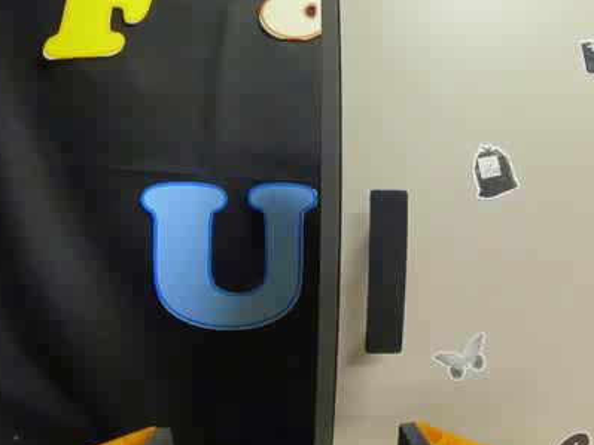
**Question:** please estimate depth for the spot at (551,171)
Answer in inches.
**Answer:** 15.4 inches.

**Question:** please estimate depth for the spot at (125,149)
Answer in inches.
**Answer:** 34.5 inches.

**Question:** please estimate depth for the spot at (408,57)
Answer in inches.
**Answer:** 15.7 inches.

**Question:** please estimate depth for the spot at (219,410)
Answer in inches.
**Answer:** 34.1 inches.

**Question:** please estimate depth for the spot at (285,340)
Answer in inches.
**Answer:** 34.5 inches.

